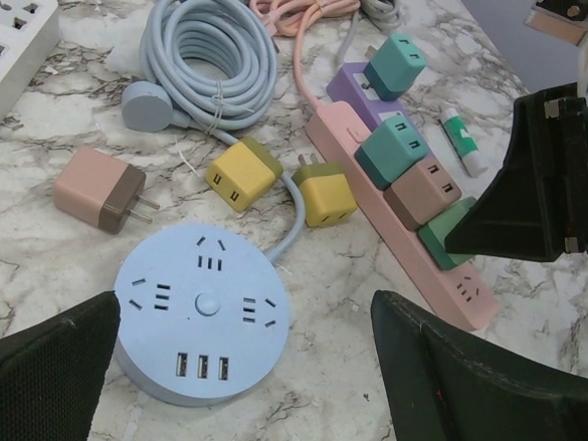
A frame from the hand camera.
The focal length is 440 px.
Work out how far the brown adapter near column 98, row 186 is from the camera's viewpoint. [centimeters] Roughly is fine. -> 26 centimeters
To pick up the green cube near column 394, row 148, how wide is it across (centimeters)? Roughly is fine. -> 5 centimeters
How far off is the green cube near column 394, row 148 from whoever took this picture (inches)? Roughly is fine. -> 13 inches
